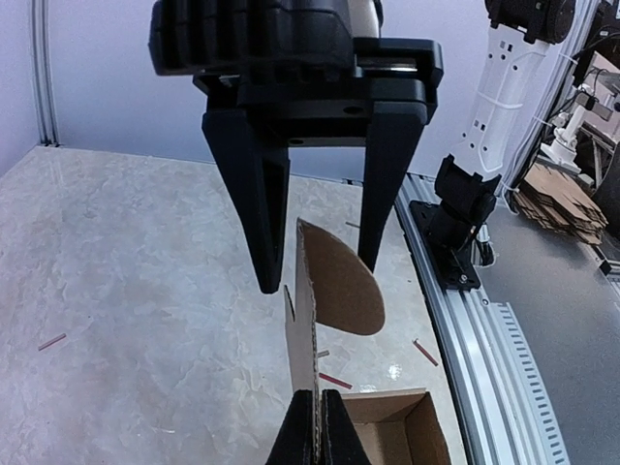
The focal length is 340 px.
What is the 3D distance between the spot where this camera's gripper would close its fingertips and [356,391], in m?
0.24

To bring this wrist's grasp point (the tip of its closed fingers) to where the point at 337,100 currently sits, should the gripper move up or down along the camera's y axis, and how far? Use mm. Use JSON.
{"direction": "up", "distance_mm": 96}

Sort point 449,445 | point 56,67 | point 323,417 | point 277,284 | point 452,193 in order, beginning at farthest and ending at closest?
point 56,67, point 452,193, point 449,445, point 277,284, point 323,417

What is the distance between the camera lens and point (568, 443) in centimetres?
27.6

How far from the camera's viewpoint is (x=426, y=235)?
0.52m

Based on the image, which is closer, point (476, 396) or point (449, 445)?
point (449, 445)

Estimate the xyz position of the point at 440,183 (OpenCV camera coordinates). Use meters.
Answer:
(0.181, -0.069, 0.454)

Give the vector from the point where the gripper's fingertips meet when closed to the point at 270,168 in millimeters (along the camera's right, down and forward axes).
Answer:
(-18, -78, 49)

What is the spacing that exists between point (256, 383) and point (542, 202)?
0.73 metres

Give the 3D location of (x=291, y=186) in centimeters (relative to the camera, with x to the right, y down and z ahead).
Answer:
(-3.3, -7.7, 56.5)

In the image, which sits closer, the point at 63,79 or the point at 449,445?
the point at 449,445

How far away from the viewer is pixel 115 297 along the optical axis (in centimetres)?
32.9

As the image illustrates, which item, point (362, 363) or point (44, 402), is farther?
point (362, 363)

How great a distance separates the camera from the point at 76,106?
0.54 m

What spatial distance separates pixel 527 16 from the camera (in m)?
0.26

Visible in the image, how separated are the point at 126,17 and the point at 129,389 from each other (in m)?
0.57

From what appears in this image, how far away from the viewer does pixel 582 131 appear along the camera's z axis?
2.78 m

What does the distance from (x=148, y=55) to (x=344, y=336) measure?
0.55 m

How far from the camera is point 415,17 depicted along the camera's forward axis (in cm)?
48.4

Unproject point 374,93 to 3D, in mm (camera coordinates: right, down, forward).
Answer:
(21, -47, 108)

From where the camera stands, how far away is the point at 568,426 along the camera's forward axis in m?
0.29

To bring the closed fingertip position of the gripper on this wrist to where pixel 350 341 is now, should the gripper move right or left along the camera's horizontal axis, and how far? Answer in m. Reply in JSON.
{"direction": "right", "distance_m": 0.041}

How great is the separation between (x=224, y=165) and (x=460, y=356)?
0.36 metres

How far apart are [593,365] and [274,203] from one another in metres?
0.55

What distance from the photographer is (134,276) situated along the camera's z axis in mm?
357

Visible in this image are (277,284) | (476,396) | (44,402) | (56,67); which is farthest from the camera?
(56,67)

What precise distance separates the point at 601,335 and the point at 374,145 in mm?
613
